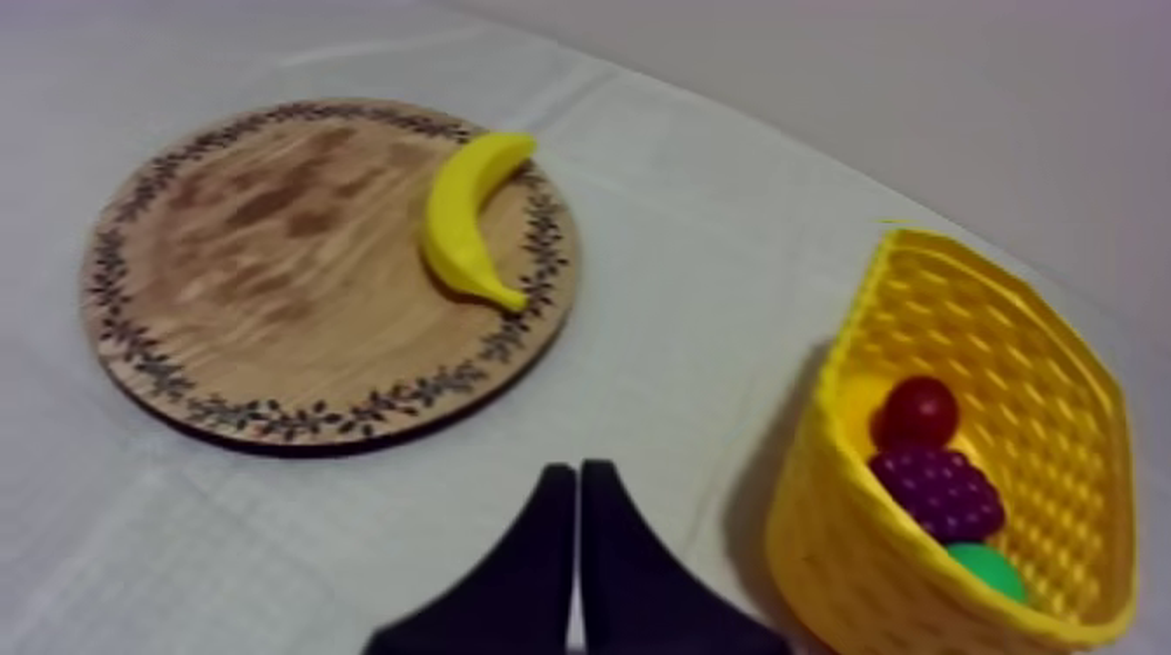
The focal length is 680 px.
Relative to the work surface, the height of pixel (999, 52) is 6.6 inches.
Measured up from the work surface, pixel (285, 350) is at 0.0 inches.
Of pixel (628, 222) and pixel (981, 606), pixel (628, 222) is lower.
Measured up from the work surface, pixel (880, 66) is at 3.9 inches.
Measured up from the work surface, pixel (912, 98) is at 3.4 inches.
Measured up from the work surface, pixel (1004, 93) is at 5.3 inches.
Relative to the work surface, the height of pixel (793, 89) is 1.7 inches.
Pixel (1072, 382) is 3.0 inches above the work surface.
